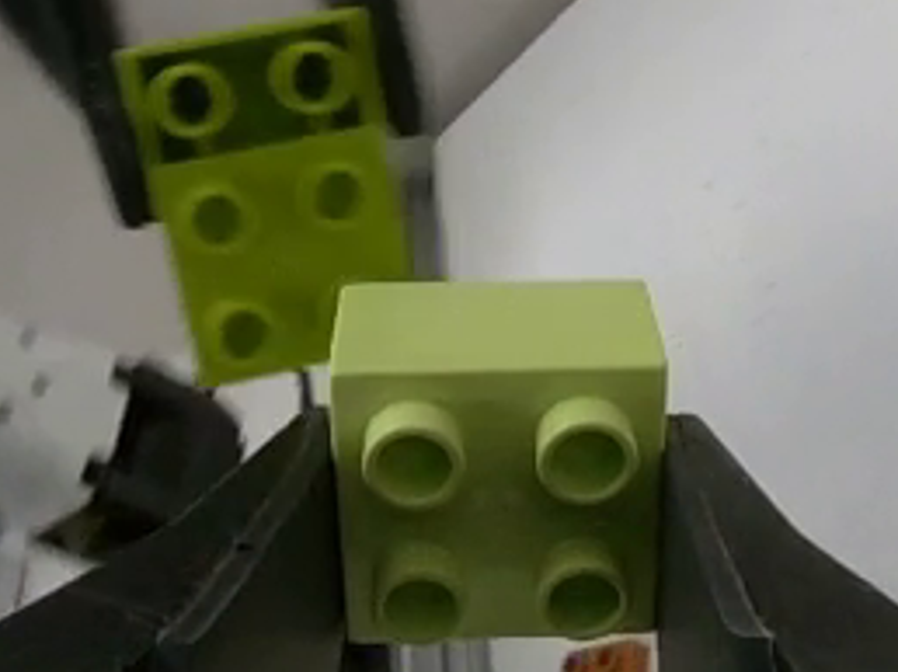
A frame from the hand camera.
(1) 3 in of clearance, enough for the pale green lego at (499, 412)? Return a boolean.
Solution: True
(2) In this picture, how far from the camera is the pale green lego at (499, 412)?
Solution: ~12.6 cm
